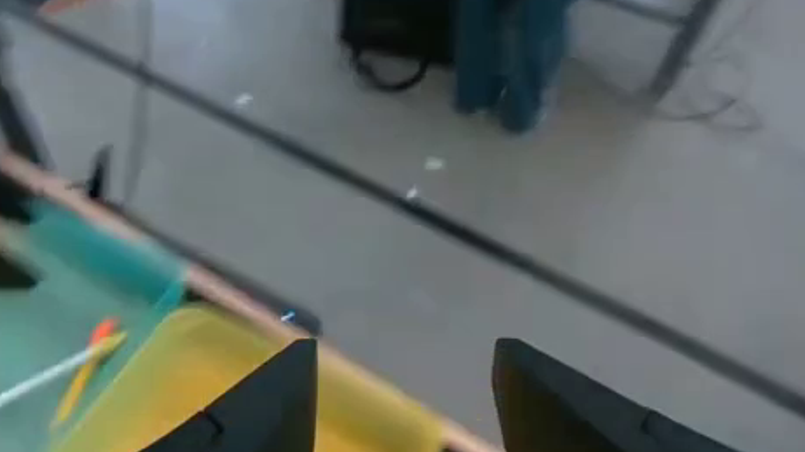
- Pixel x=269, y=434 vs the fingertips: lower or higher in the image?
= lower
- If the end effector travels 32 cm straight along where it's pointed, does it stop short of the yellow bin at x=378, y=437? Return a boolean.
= false
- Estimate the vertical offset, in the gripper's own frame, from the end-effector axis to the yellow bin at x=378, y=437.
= down 19.0 cm
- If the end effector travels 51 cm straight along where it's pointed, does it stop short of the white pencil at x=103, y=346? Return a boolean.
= false
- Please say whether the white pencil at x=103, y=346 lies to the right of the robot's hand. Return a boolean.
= false
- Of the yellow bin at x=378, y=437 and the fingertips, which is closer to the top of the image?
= the fingertips
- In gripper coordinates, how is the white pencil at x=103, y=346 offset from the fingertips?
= left 20.2 cm; down 14.9 cm; forward 27.1 cm
